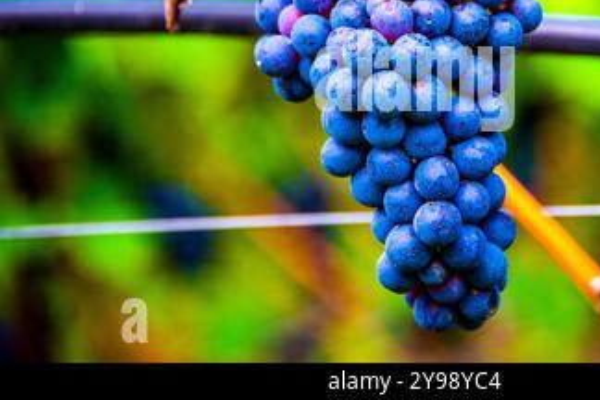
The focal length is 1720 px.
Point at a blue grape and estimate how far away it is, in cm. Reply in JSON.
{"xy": [437, 223], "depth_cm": 52.6}
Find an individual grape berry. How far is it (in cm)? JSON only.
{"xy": [386, 93], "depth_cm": 52.0}
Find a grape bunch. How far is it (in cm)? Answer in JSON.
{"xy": [410, 100], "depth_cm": 52.7}
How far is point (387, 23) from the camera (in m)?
0.529
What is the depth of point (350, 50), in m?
0.524
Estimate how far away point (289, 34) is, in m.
0.562
